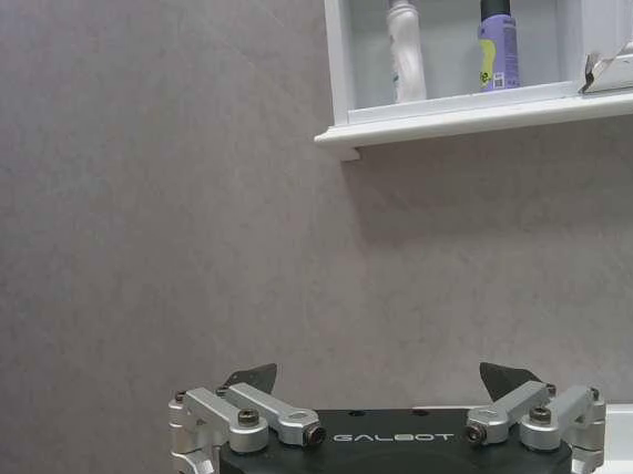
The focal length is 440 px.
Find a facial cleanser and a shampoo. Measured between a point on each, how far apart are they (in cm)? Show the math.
Facial cleanser: pixel (407, 52), depth ≈ 52.0 cm
Shampoo: pixel (499, 47), depth ≈ 50.4 cm
Offset across the image ≈ 10.6 cm
Depth offset = 52.0 − 50.4 = 1.6 cm
Distance = √(offset across the image² + depth offset²) = √(10.6² + 1.6²) = 10.7 cm
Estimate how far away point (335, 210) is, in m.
0.634
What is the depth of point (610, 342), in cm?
58.3
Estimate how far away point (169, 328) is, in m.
0.706
